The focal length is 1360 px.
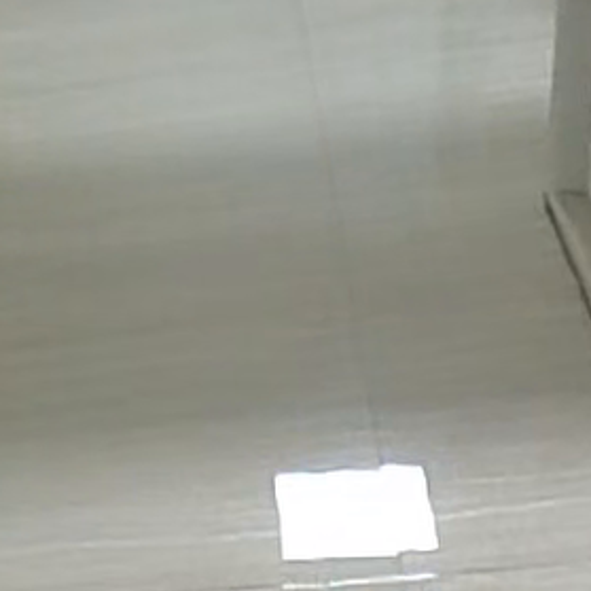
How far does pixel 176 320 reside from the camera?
2.033m

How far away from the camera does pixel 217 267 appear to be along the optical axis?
206.8cm

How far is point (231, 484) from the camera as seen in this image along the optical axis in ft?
5.634

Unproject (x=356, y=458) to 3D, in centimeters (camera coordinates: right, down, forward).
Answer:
(7.8, 20.8, 174.3)

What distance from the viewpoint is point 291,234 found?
2.079m

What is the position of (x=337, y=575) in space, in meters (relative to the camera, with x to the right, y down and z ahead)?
(0.048, 0.311, 1.506)

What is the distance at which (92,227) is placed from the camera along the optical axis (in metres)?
2.093

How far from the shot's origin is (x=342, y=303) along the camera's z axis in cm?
201.4

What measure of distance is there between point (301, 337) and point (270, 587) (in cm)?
56.1

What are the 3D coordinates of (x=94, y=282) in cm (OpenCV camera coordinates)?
(-30.4, -2.0, 205.1)

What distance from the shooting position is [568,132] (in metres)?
2.101

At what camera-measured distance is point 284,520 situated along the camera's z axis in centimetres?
156.6

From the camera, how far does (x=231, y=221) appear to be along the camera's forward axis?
6.870ft
